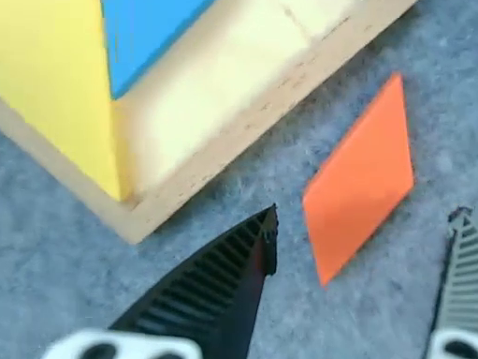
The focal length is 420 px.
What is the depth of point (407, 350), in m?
0.168
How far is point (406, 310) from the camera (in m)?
0.162
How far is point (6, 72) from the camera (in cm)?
12.8
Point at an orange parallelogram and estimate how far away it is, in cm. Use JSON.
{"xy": [360, 179], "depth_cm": 13.4}
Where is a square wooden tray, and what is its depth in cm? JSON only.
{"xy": [304, 85], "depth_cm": 12.7}
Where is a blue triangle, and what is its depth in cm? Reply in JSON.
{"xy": [144, 13], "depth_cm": 11.9}
